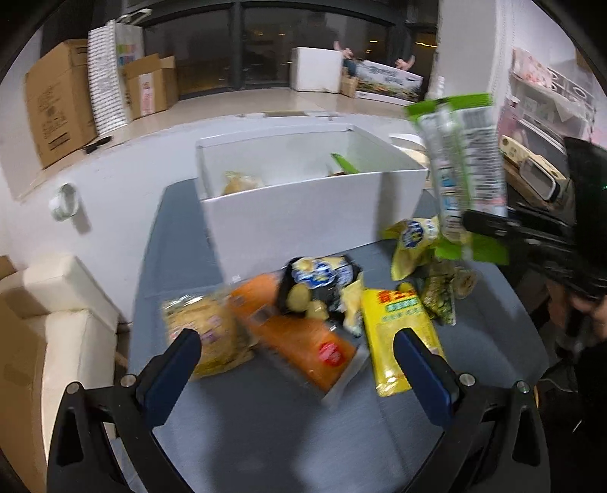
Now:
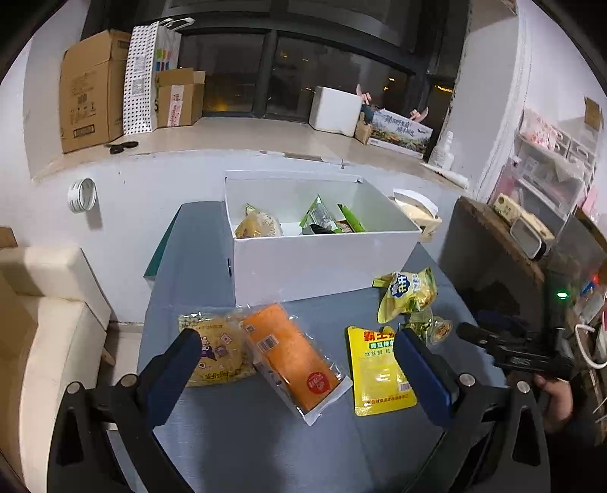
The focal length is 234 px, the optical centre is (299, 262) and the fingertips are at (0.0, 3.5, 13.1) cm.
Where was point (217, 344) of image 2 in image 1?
[206, 328]
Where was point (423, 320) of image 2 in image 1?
[445, 272]
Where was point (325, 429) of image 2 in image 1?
[345, 413]
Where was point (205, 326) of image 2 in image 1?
[191, 309]
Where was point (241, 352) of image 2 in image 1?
[235, 334]
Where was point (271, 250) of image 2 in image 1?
[251, 207]
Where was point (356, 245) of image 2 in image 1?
[354, 187]
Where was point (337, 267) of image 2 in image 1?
[335, 219]
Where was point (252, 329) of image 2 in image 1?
[241, 304]
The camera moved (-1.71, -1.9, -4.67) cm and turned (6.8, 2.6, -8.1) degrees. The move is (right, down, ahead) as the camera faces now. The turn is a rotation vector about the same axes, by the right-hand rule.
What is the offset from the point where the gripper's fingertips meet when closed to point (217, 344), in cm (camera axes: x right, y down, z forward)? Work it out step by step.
In image 1: (206, 328)
Lens distortion: small
Corrected for the turn = (206, 328) rotated by (-6.8, -2.6, 8.1) degrees = (179, 345)
Parallax in x = 179 - 217 = -38 px
Pixels from centre = 179 - 299 = -120 px
Depth = (focal length * move right - pixels from centre * move ahead) / parallax = (234 * (-1.71) - (-120) * (-4.67)) / (-38) = (-400.14 - 560.4) / (-38) = -960.54 / (-38) = 25.3 cm
Right of the camera: about -9.8 cm
Down from the camera: about 9.7 cm
Offset = (right, down, depth) - fingertips = (-9.8, 9.7, 25.3) - (0.0, 3.5, 13.1) = (-9.8, 6.2, 12.2) cm
Would closing now pinch that exact spot? no
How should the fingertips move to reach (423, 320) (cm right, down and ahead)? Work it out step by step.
In image 1: (445, 272)
Lens distortion: too large to triangulate
Depth: about 29.6 cm
Right of the camera: about 17.9 cm
Down from the camera: about 8.4 cm
Offset = (right, down, depth) - fingertips = (17.9, 8.4, 29.6) - (0.0, 3.5, 13.1) = (17.9, 4.9, 16.5) cm
Would closing now pinch that exact spot? no
